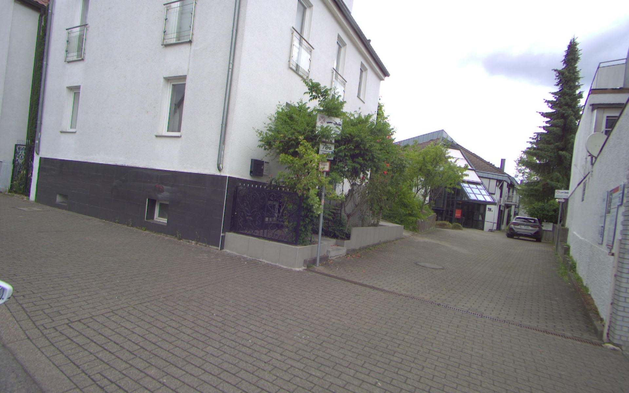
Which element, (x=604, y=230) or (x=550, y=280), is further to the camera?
(x=550, y=280)

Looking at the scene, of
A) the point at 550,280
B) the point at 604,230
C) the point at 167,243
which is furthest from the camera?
the point at 550,280

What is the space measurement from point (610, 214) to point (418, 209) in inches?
469

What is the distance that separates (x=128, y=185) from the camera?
8551 mm

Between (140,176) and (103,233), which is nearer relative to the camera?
(103,233)

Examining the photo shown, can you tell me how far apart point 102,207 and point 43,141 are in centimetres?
417

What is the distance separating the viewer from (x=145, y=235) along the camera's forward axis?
25.0 ft

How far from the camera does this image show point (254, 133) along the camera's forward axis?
7597mm

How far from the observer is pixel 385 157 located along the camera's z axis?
7399mm

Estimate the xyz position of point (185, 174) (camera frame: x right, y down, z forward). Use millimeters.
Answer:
(-3038, -701, 7559)

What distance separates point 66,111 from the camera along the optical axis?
10339mm

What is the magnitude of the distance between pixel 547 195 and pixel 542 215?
7.48m

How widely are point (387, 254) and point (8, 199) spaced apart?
1298 centimetres

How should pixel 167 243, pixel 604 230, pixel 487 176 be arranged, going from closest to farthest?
1. pixel 604 230
2. pixel 167 243
3. pixel 487 176

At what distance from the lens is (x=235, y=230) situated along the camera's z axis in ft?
24.1

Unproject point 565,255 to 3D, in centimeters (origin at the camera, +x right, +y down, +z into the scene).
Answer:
(862, 166, 1115)

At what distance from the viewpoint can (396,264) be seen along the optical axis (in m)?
8.14

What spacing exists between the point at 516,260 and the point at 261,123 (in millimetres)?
9759

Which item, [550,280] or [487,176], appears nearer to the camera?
[550,280]

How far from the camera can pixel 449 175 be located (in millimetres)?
17926

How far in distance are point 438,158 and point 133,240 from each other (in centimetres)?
1581

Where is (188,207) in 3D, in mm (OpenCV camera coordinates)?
(-2938, 53, 7466)

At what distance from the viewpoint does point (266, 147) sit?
7.37m
